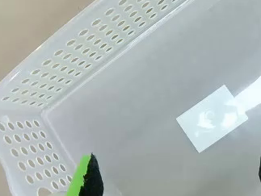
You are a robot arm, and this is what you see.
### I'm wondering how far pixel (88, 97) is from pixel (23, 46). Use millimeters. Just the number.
92

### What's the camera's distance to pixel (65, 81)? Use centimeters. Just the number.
26

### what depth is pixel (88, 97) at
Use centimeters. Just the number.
27

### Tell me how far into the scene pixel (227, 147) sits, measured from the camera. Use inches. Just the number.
9

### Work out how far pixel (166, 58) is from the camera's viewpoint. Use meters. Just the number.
0.25

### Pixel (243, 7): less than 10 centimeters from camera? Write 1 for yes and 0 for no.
0

